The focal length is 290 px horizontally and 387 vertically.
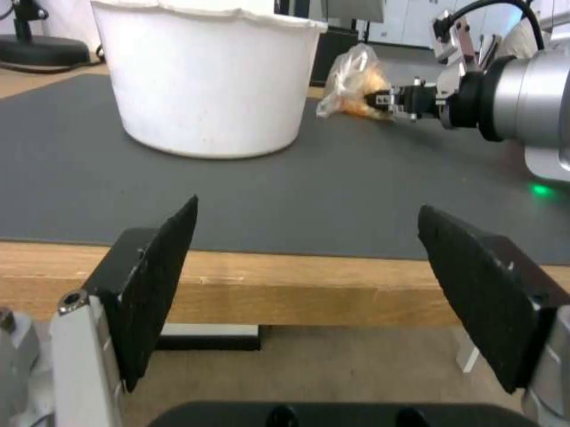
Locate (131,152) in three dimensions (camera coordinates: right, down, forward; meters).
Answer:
(-0.135, -0.042, 0.252)

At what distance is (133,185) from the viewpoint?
0.208 meters

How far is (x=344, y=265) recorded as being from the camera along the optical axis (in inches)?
6.68

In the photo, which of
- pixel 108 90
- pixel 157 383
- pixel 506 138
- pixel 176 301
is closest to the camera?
pixel 176 301

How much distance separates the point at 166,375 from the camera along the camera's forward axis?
1004 mm

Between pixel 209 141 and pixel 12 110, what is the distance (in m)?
0.232

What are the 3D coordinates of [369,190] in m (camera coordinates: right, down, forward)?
(0.073, -0.017, 0.247)

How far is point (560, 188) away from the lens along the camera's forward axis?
0.299 m

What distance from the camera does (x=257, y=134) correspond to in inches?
10.18

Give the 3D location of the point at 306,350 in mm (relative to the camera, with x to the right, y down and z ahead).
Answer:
(86, 397, 1134)

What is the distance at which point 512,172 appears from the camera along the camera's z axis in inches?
12.65

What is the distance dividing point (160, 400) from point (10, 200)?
92.3 centimetres

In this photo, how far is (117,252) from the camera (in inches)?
3.49

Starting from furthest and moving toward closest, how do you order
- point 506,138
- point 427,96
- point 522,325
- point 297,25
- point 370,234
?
point 427,96 > point 506,138 > point 297,25 > point 370,234 > point 522,325

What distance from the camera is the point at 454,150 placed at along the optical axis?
362mm

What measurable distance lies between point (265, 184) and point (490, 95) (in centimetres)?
25.0

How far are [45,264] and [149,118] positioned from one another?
125 millimetres

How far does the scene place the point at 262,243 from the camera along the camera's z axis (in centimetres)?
17.5

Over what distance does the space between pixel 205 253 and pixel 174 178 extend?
0.083 m

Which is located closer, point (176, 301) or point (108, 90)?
point (176, 301)

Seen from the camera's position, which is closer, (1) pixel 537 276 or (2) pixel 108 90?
(1) pixel 537 276

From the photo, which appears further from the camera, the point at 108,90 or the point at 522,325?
the point at 108,90

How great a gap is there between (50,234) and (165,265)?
108 millimetres
